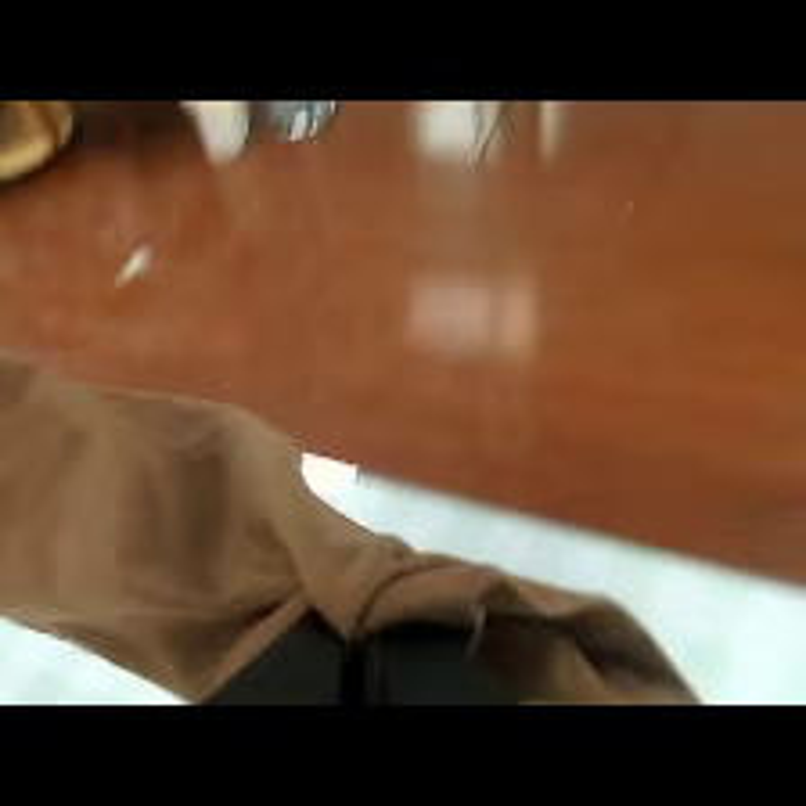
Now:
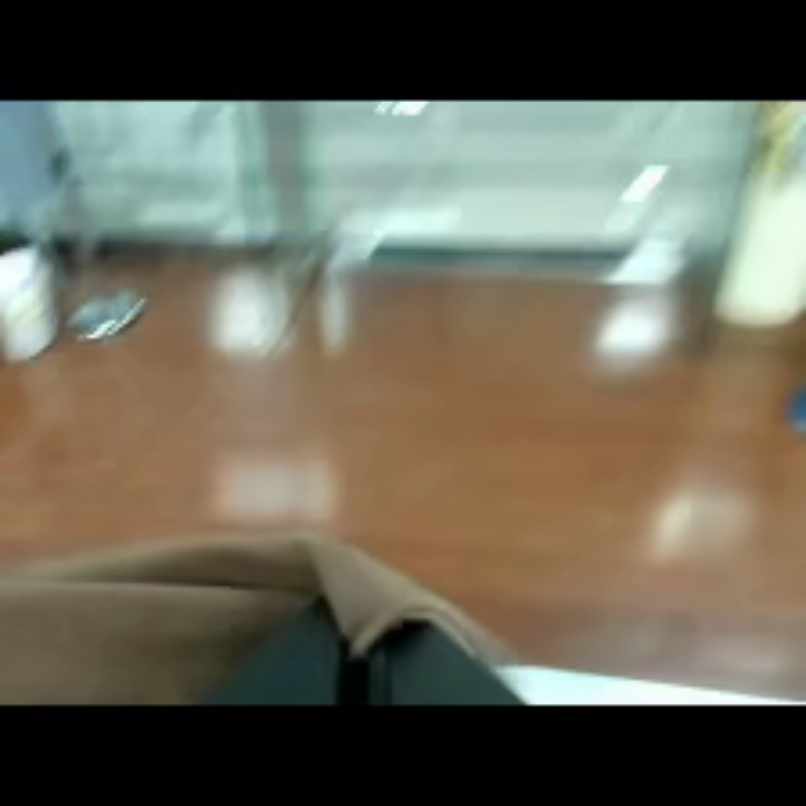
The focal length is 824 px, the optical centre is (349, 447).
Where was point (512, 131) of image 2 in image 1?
out of view
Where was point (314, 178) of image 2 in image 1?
out of view
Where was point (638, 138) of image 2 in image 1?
out of view
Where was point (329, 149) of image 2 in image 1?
out of view
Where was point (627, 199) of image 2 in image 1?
out of view
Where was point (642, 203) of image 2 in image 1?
out of view
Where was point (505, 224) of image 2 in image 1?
out of view
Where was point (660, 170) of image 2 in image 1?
out of view
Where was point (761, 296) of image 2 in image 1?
out of view
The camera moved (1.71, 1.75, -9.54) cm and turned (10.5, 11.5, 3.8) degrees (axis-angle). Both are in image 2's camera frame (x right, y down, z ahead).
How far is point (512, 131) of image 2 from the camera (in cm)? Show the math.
In image 1: out of view, so can't triangulate
Estimated depth: about 97.1 cm
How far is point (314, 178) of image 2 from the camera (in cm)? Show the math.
In image 1: out of view, so can't triangulate
Estimated depth: about 107.2 cm
